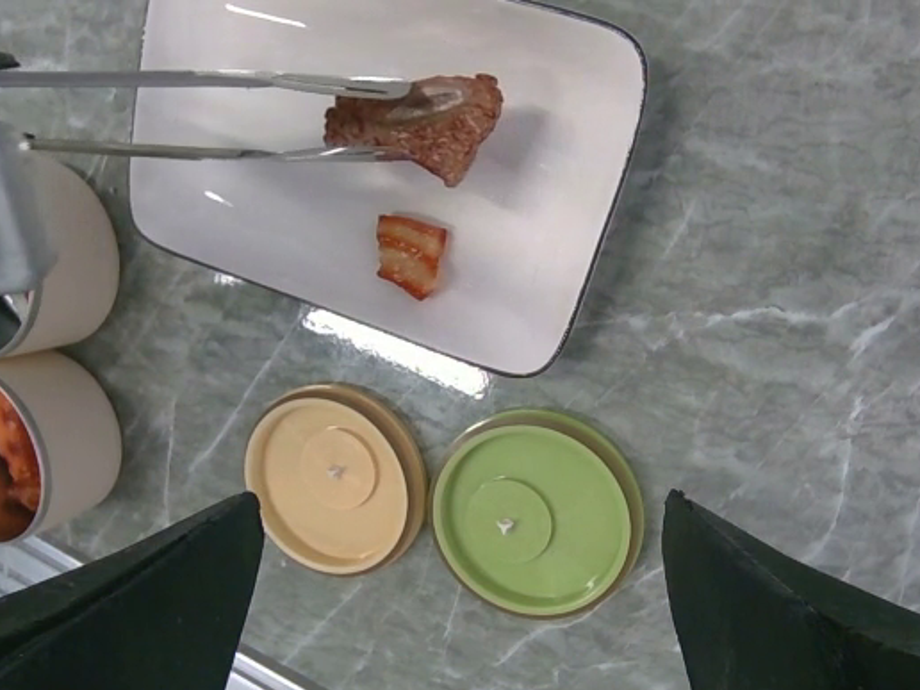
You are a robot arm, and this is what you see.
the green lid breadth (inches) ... 4
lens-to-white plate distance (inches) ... 14
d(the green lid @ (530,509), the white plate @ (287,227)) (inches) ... 8
